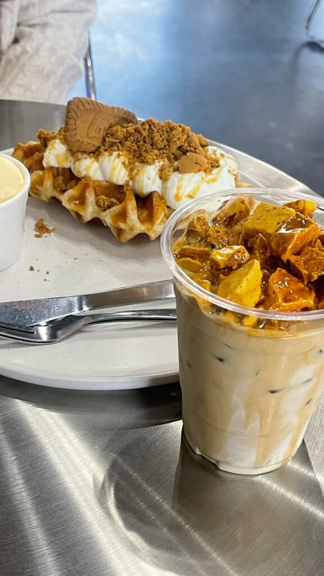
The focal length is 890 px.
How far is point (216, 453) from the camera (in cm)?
50.4
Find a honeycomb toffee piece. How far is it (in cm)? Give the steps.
Position in the image: (294, 236)
Opposite edges: (272, 252), (314, 221)
Span in the image = sqrt((314 - 272)**2 + (252 - 221)**2) = 52 px
True span ~ 2.6 cm
Distance = focal length * true span / span in the image = 890 * 2.6 / 52 = 44.5 cm
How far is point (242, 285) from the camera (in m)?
0.431
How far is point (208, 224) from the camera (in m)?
0.490
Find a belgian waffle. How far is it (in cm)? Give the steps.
Position in the image: (94, 198)
Opposite edges: (13, 155), (162, 226)
Span in the image = sqrt((162 - 13)**2 + (226 - 155)**2) = 165 px
True span ~ 13.0 cm
Distance = focal length * true span / span in the image = 890 * 13.0 / 165 = 70.1 cm
